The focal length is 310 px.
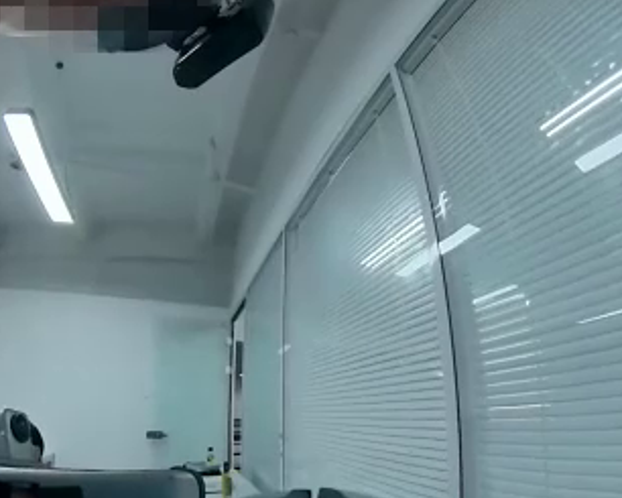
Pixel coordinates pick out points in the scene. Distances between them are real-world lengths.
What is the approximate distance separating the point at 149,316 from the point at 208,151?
6.000ft

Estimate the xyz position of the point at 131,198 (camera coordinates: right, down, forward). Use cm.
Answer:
(-186.1, -60.9, 307.9)

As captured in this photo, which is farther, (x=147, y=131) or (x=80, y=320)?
(x=80, y=320)

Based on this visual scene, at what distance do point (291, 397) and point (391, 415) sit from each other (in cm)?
73.0

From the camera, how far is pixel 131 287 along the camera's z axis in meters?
3.201

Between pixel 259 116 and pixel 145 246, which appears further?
pixel 145 246

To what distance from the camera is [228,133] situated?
7.987 ft

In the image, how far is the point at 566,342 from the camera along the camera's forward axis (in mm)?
374

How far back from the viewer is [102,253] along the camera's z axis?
10.782 feet

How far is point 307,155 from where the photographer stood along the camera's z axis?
1712 mm

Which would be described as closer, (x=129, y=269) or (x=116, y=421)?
(x=116, y=421)

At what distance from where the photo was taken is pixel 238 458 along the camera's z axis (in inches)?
100.11

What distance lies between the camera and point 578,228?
0.406 metres

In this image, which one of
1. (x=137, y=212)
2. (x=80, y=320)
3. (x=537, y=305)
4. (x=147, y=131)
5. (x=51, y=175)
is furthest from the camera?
(x=137, y=212)

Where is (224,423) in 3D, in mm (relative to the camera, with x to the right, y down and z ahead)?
(-930, 1786, 2797)

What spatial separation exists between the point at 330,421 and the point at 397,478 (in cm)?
37.8

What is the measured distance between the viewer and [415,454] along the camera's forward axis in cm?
56.2

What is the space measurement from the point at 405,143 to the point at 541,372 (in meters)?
0.721

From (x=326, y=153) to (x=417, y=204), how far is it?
0.701 meters

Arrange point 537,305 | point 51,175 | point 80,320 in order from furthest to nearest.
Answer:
point 80,320 > point 51,175 > point 537,305

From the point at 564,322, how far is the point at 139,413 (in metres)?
3.391

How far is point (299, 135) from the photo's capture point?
1.941 metres

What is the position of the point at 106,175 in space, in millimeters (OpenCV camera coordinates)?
(-1923, -792, 2745)
